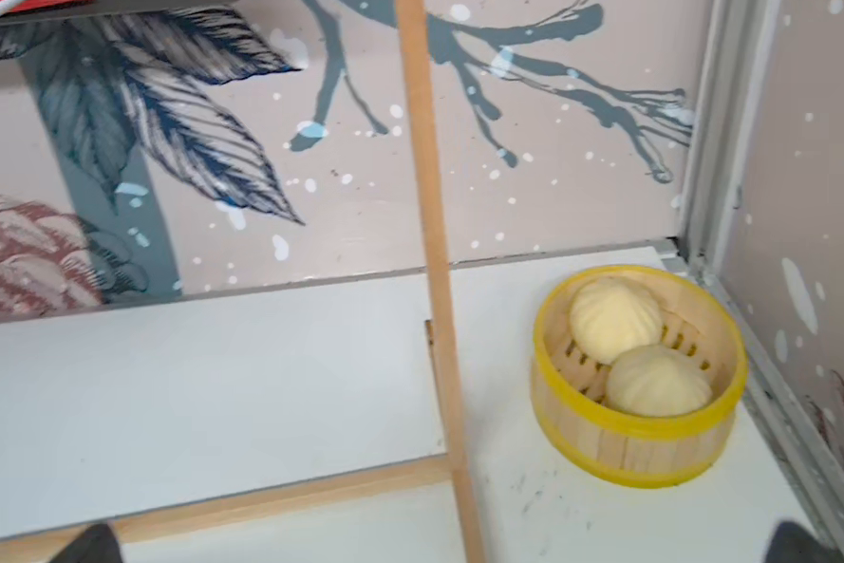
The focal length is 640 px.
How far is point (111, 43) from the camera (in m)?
0.58
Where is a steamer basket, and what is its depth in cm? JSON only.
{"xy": [633, 451], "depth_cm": 45.8}
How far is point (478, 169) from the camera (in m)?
0.69
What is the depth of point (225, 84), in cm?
61.8
